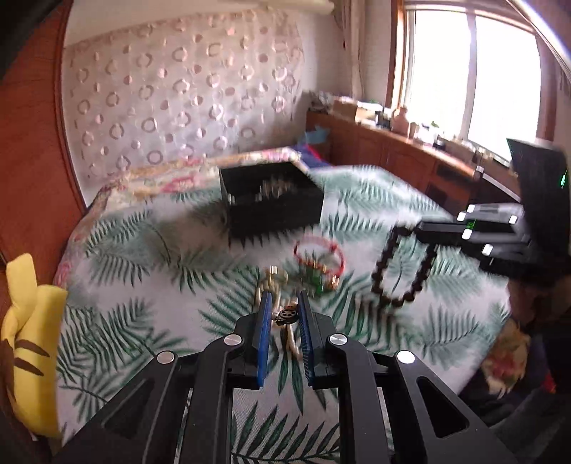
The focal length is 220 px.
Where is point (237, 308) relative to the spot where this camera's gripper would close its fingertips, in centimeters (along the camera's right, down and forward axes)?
(-4.7, 3.0, 7.7)

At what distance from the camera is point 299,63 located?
166.0cm

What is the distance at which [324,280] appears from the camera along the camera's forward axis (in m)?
0.238

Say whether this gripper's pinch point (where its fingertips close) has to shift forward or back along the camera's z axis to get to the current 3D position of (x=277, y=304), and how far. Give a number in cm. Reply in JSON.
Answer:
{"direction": "forward", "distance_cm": 7.9}

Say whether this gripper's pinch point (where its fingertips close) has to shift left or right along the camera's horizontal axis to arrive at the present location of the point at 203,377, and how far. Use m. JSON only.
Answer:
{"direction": "left", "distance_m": 0.026}

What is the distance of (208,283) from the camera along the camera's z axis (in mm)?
228

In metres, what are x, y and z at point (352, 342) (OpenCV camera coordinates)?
(0.026, 0.038, 0.075)

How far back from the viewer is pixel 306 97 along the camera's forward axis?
1949 millimetres

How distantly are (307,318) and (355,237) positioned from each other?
9.04 inches

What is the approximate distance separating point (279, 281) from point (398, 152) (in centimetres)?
148.1

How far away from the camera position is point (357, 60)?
1.514 m

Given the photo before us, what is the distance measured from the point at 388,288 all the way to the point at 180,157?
2.119 meters

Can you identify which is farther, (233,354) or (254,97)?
(254,97)

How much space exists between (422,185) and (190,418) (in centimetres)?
153.1

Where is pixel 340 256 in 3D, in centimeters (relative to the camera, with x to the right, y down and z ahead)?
(7.0, 1.7, 27.0)

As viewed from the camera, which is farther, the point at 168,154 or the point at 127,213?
the point at 168,154

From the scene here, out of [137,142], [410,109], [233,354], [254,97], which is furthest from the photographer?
[254,97]

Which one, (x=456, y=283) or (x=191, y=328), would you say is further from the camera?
(x=456, y=283)

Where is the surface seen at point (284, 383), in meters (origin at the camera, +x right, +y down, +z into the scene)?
(0.000, 0.114, 0.152)

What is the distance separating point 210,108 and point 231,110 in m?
0.197

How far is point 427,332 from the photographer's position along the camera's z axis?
18.3 cm

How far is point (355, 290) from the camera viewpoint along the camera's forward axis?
0.229 m

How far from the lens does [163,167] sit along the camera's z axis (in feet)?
3.911

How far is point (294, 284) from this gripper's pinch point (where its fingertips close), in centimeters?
10.4

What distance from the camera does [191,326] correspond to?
18.6 centimetres

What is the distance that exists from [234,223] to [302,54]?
7.592 feet

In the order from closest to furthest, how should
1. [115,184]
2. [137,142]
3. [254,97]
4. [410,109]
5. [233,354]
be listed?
1. [233,354]
2. [115,184]
3. [410,109]
4. [137,142]
5. [254,97]
